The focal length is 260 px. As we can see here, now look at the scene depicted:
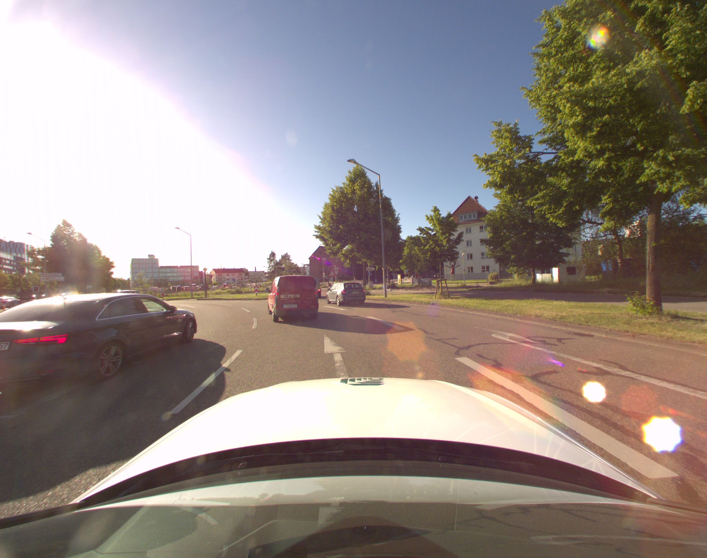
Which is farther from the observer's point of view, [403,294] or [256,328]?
[403,294]

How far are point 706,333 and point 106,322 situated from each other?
1134 centimetres

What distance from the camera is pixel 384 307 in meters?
13.5

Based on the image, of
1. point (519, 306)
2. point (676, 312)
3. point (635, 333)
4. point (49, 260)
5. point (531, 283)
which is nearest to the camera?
point (635, 333)

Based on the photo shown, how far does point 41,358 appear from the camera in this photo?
11.2 ft

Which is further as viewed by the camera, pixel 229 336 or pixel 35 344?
pixel 229 336

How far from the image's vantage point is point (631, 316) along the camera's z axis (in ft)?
24.5

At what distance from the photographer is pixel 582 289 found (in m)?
15.3

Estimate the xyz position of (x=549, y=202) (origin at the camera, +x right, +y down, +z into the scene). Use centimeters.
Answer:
(674, -262, 933)

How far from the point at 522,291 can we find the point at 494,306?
8.60 m

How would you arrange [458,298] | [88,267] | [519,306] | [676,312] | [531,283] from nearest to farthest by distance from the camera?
[676,312] < [519,306] < [458,298] < [531,283] < [88,267]

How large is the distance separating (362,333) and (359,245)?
48.2ft

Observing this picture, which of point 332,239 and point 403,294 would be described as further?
point 332,239

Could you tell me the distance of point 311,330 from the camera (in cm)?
812

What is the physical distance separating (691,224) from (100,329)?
104 feet

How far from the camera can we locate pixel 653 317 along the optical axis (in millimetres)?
7154

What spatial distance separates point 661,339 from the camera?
542 centimetres

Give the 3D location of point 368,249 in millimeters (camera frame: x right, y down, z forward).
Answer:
(833, -2265, 22130)

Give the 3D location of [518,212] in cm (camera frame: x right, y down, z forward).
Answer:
(1172, -466, 1934)

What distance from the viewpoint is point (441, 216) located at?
16819 millimetres

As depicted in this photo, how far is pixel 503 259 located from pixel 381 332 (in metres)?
17.9

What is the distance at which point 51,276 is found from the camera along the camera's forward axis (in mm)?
39562

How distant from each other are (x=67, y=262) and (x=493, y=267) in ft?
254
